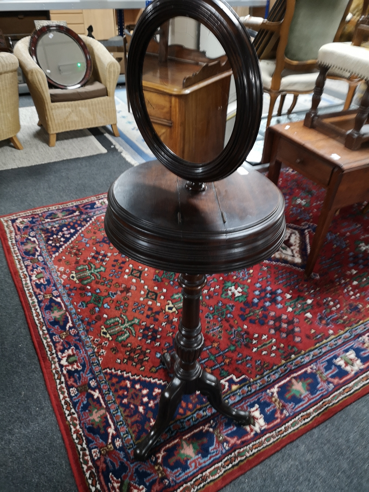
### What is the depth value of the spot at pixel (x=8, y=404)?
194 centimetres

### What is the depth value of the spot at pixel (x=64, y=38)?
393 centimetres

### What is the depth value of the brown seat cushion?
382 centimetres

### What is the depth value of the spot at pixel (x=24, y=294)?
240 centimetres

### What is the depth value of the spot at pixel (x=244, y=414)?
186 centimetres

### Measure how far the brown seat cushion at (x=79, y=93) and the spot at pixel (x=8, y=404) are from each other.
262 centimetres

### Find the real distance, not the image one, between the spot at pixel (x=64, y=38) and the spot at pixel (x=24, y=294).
244 centimetres

